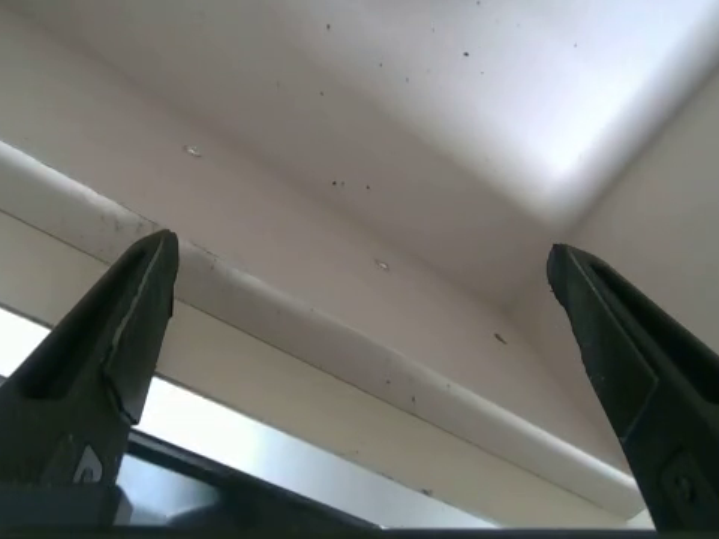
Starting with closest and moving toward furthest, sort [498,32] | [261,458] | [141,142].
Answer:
[261,458], [141,142], [498,32]

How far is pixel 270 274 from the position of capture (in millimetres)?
155

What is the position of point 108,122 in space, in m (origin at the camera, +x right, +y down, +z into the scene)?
(-0.094, -0.055, 0.178)

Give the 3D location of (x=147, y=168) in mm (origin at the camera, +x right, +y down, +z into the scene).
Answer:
(-73, -35, 166)

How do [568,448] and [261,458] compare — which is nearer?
[261,458]

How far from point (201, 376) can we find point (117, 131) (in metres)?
0.105

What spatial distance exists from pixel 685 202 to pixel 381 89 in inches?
5.95

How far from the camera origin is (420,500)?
0.464 feet

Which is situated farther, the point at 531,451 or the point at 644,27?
the point at 644,27

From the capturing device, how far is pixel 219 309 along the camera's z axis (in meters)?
0.148

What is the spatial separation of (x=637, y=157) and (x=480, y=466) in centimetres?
19.1

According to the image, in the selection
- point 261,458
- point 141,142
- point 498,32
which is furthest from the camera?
point 498,32

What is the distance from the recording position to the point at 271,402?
0.445 ft

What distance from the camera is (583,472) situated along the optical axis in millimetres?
187

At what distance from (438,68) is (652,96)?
4.57 inches

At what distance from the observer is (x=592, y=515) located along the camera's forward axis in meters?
0.186

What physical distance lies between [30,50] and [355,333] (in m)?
0.175

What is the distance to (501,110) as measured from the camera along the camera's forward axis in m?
0.269

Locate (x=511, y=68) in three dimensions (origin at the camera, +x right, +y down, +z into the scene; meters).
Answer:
(0.078, -0.105, 0.260)

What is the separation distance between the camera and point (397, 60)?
24.9 cm

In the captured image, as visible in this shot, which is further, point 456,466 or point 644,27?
point 644,27

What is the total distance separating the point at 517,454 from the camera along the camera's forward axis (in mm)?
181

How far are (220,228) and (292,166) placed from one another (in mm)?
102
